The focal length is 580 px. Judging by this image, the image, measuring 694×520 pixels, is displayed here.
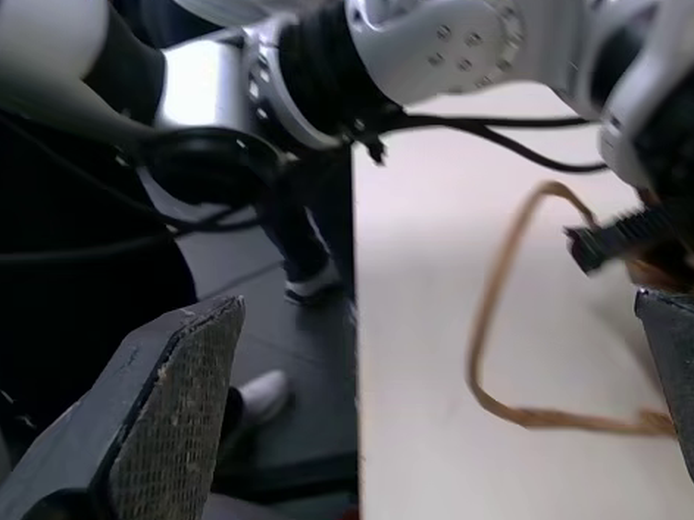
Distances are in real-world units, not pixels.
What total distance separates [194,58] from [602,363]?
252 mm

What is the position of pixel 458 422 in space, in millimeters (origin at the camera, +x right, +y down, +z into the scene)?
(53, 77, 271)

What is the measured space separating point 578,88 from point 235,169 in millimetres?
159

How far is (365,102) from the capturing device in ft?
0.884

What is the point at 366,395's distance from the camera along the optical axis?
0.979 feet

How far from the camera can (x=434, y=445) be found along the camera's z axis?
26.6 cm

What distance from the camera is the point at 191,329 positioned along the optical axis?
0.274ft

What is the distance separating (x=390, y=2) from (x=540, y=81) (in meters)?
0.073

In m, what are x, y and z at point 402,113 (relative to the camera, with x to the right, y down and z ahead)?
(0.027, -0.073, 0.285)

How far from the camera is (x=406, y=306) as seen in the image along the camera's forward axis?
0.341 m

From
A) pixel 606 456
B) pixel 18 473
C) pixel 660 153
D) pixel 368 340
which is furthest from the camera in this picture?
pixel 368 340

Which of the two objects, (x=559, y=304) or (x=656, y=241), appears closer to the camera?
(x=656, y=241)

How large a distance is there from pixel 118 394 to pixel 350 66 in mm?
218

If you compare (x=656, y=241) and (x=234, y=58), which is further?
(x=234, y=58)

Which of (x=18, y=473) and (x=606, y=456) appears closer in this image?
(x=18, y=473)

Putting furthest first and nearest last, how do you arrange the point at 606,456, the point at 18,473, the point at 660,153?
the point at 606,456
the point at 660,153
the point at 18,473

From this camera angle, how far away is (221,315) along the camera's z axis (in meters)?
0.095

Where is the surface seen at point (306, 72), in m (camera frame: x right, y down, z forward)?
(-0.018, -0.086, 0.266)

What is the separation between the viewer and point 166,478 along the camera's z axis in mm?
71

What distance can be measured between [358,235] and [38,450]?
0.353m

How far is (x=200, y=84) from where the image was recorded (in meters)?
0.284

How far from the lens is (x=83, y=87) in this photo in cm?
25.5
